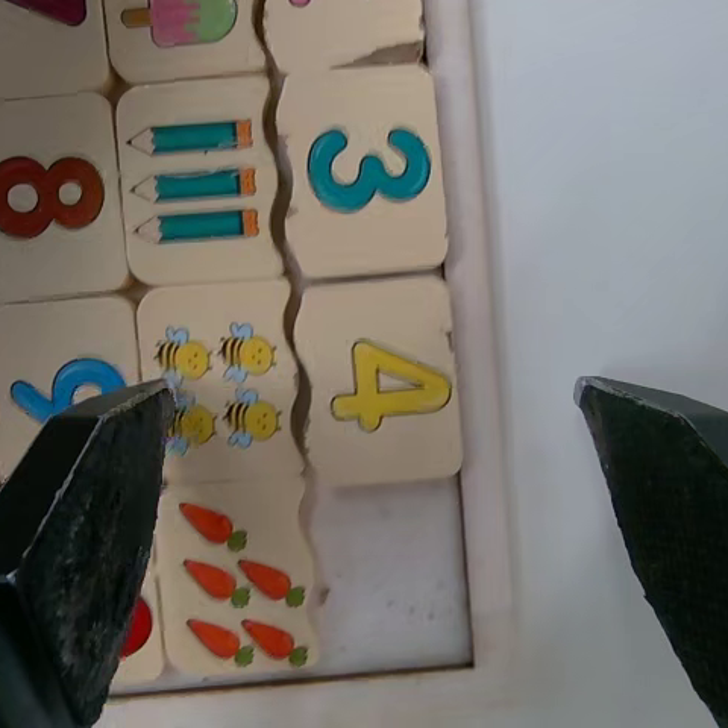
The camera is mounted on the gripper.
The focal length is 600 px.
Width of the tile at (193, 150) please.
Answer:
Side to side, the width of the tile at (193, 150) is about 1.1 in.
